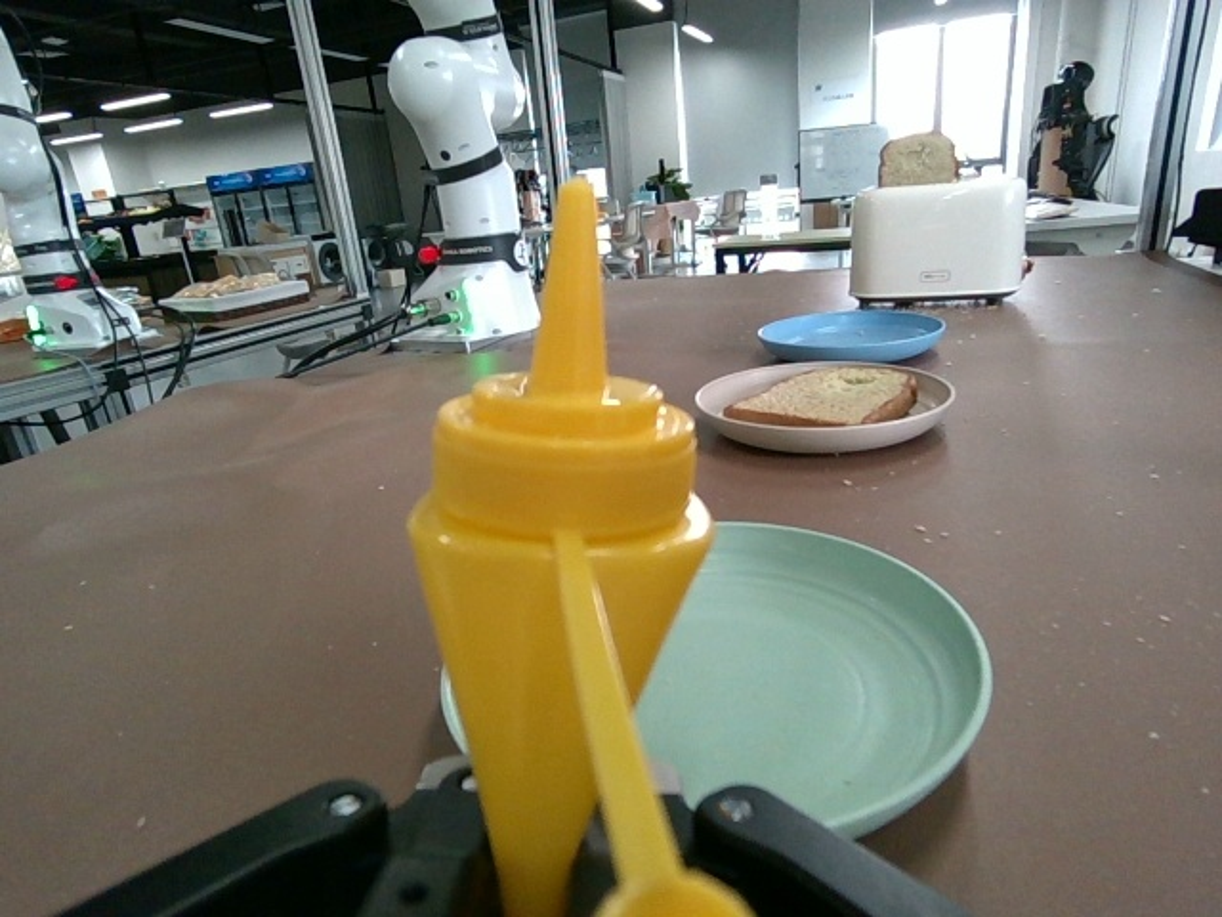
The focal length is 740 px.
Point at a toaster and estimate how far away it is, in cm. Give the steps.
Location: (927, 239)
Edges: (937, 185), (939, 299)
Apparent span = sqrt((939 - 937)^2 + (299 - 185)^2) = 114 px
True span ≈ 15.4 cm
Distance = focal length * true span / apparent span = 740 * 15.4 / 114 = 100.0 cm
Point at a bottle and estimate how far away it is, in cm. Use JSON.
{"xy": [562, 444], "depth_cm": 9.0}
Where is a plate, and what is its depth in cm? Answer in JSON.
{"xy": [821, 677], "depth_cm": 28.3}
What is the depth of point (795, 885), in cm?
9.4
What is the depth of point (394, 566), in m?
0.420
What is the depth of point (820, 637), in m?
0.306
